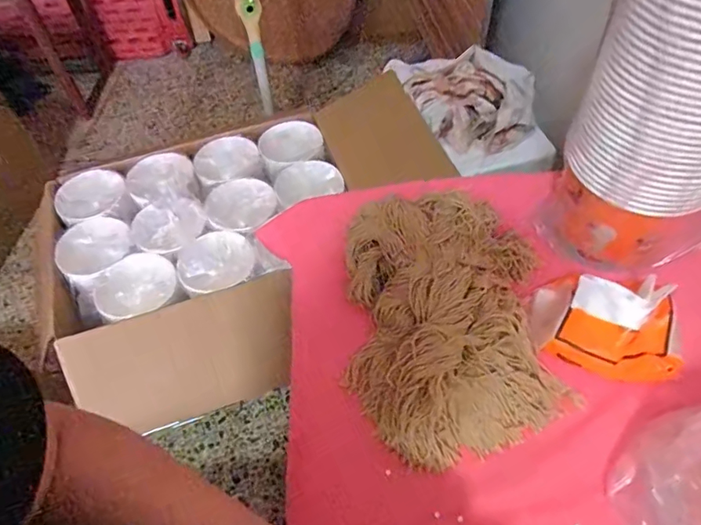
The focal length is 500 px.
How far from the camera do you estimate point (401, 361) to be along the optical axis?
0.529 meters

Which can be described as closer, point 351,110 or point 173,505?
point 173,505

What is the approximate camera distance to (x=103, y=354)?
3.120 feet

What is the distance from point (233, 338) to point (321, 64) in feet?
4.324

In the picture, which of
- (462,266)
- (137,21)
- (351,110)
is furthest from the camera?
(137,21)

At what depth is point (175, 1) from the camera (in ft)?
5.948

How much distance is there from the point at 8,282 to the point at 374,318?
1.337 metres

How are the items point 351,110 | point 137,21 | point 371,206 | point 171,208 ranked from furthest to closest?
1. point 137,21
2. point 351,110
3. point 171,208
4. point 371,206

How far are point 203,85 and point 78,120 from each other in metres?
0.474

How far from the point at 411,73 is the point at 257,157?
41.5 cm

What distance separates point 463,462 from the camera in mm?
508

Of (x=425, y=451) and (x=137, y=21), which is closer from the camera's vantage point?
(x=425, y=451)

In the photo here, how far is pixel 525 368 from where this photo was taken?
20.71 inches

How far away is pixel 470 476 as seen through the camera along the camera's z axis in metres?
0.502

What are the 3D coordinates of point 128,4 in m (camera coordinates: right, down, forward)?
(-0.828, -0.965, 1.854)

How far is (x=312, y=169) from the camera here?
1133 millimetres

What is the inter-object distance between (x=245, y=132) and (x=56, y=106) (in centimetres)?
97.8

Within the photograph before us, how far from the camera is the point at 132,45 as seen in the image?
6.635ft

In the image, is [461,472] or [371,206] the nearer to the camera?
[461,472]

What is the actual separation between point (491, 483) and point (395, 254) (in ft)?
0.856

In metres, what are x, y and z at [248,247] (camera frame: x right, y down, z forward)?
(-0.210, -0.032, 1.026)

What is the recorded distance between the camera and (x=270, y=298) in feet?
3.170

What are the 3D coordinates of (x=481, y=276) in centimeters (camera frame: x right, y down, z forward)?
(14.4, 1.6, 54.9)
